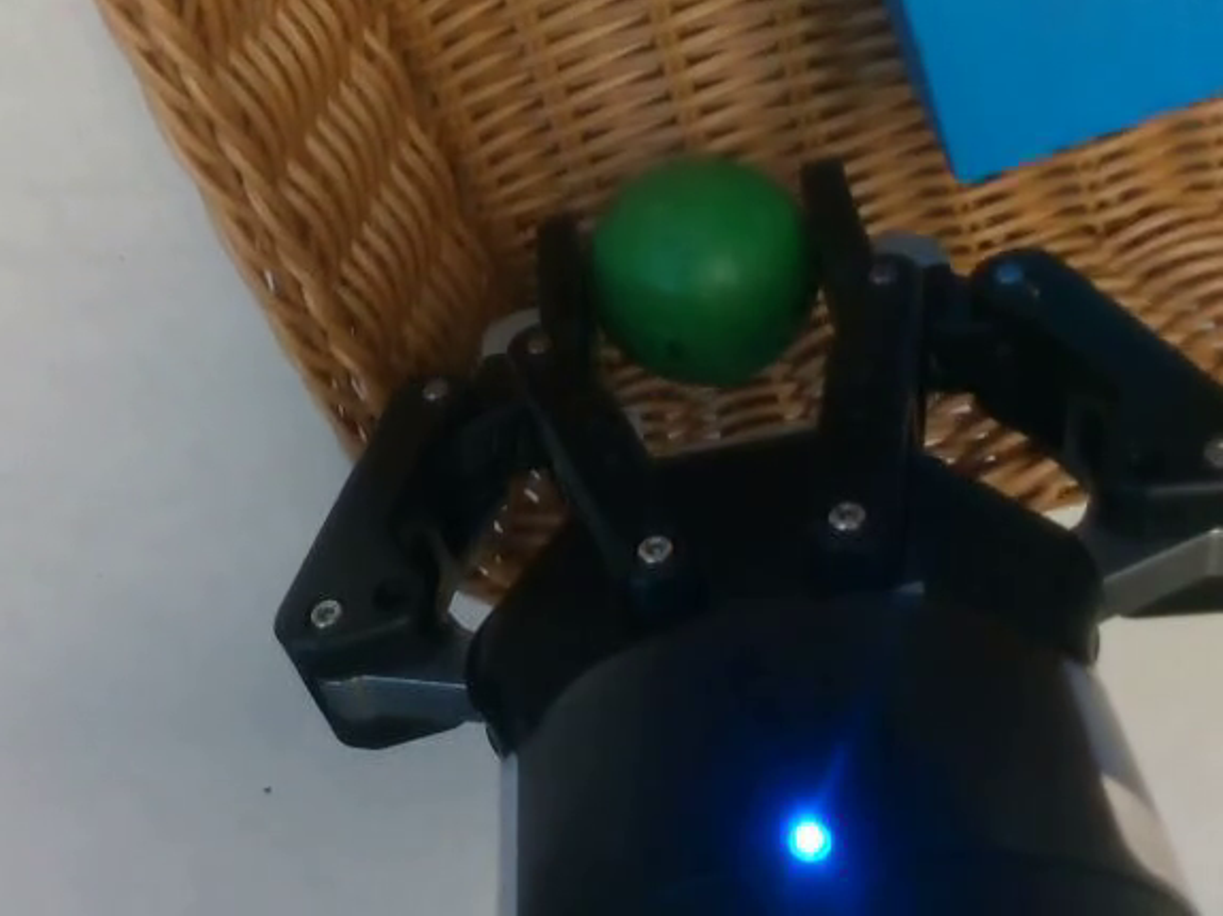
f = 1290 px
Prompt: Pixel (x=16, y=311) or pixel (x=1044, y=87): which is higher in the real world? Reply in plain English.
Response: Of pixel (x=16, y=311) and pixel (x=1044, y=87), pixel (x=1044, y=87) is higher.

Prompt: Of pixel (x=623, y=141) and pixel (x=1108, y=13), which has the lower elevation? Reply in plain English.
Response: Of pixel (x=623, y=141) and pixel (x=1108, y=13), pixel (x=623, y=141) is lower.

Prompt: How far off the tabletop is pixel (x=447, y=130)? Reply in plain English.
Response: Relative to the tabletop, the height of pixel (x=447, y=130) is 1.5cm.

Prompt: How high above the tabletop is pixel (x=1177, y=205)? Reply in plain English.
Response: Relative to the tabletop, the height of pixel (x=1177, y=205) is 1.6cm.

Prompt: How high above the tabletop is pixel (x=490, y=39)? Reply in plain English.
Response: Relative to the tabletop, the height of pixel (x=490, y=39) is 1.6cm.

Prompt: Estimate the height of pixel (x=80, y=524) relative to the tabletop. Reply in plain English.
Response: Measured up from the tabletop, pixel (x=80, y=524) is at 0.0cm.

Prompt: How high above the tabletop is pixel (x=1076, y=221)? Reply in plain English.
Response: Pixel (x=1076, y=221) is 1.5cm above the tabletop.

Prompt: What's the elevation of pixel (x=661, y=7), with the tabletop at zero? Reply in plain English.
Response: Measured up from the tabletop, pixel (x=661, y=7) is at 1.7cm.

